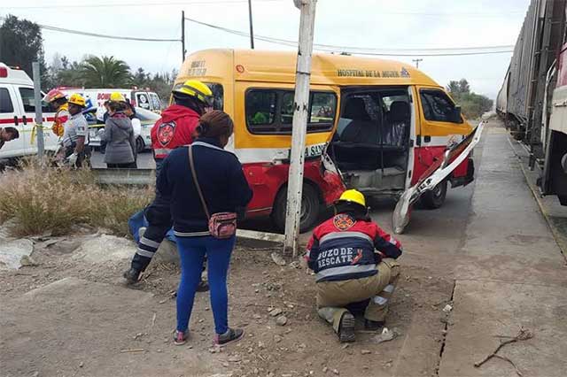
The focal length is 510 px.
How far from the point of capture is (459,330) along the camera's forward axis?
370 centimetres

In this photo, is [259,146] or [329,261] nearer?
[329,261]

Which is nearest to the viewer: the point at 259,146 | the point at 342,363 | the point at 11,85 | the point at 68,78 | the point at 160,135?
the point at 342,363

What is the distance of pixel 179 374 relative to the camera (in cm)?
316

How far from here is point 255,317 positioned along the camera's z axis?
3.99 metres

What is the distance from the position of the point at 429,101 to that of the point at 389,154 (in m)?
0.96

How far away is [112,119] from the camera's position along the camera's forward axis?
22.7 feet

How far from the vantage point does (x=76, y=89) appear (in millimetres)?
19562

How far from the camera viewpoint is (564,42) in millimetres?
5781

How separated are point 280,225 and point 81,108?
10.8 feet

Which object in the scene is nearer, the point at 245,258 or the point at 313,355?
the point at 313,355

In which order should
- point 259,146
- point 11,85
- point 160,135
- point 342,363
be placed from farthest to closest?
point 11,85
point 259,146
point 160,135
point 342,363

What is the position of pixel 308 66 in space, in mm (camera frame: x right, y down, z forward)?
(248, -1199, 5062)

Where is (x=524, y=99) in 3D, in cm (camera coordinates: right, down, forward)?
(486, -179, 1036)

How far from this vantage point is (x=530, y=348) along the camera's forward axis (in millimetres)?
3402

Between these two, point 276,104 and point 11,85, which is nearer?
point 276,104

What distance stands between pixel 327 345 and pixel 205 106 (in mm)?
2287

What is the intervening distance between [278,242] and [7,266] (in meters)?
2.62

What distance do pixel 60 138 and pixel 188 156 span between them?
5.68 meters

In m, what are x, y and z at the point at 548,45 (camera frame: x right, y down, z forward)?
(3.86, -2.08, 7.48)

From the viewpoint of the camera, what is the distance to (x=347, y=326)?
356 cm

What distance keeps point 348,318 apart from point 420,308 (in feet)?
2.92

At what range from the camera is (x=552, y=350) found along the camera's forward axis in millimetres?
3355
